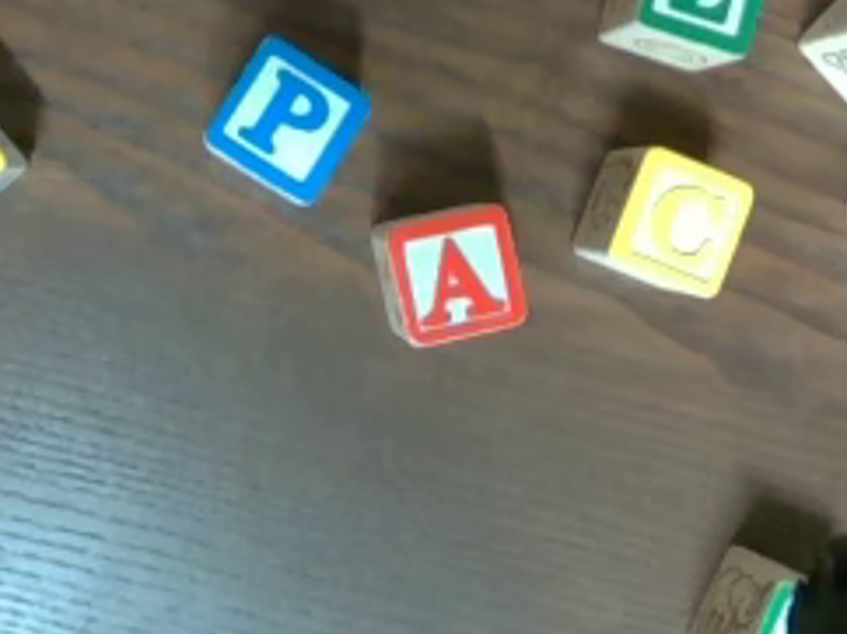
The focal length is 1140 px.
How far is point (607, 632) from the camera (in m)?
0.307
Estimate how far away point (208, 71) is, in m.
0.296
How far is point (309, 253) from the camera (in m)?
0.299
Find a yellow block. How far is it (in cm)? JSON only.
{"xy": [684, 218], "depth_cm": 27.7}
